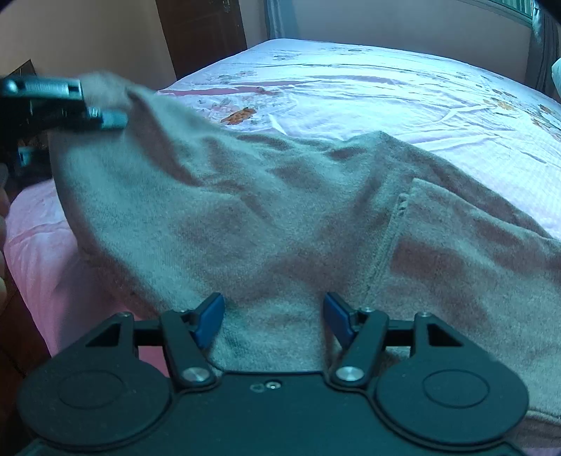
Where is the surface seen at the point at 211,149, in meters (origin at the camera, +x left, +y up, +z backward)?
(0.058, 0.081, -0.227)

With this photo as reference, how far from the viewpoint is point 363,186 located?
193 mm

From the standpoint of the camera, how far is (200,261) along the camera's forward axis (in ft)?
0.509

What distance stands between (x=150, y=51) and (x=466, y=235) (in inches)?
95.60

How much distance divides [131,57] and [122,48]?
0.121 metres

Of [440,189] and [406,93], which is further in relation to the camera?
[406,93]

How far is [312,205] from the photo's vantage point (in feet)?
0.625

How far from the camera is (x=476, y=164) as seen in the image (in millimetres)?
222

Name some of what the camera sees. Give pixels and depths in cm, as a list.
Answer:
- dark wooden door (203, 31): 147.4 cm
- brown fleece pants (280, 218): 18.8 cm

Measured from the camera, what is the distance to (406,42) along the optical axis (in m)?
1.004

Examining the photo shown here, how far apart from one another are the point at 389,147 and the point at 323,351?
19.5 centimetres

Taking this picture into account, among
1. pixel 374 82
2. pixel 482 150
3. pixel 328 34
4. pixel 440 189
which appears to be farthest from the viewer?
pixel 328 34

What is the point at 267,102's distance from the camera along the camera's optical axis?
41.4 centimetres

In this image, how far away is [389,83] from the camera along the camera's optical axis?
16.26 inches

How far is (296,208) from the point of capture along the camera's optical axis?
0.192 m

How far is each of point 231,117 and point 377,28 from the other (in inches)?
52.73

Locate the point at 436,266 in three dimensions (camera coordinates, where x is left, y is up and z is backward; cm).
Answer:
(-9.7, -1.7, -13.3)

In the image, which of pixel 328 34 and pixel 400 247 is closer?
pixel 400 247
